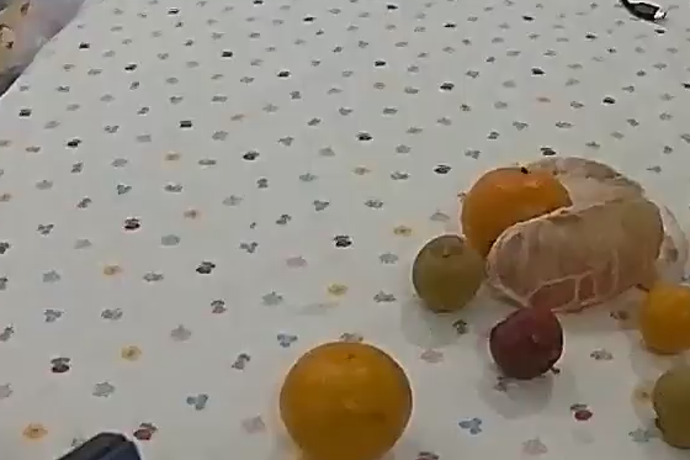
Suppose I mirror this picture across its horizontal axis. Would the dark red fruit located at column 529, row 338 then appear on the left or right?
Right.
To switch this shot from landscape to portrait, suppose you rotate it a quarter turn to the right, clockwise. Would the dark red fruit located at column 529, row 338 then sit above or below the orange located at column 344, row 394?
Below.
